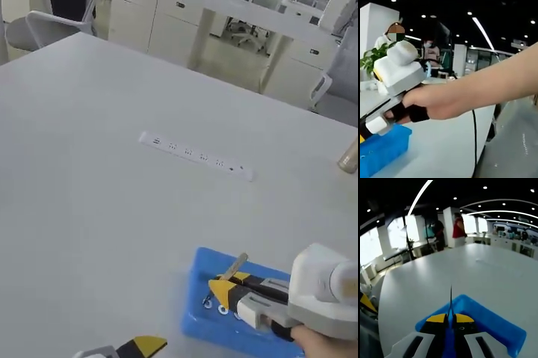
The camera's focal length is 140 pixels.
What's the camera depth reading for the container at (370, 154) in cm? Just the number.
17.8
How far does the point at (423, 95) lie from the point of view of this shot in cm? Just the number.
19.8
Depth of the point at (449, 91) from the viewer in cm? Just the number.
19.9
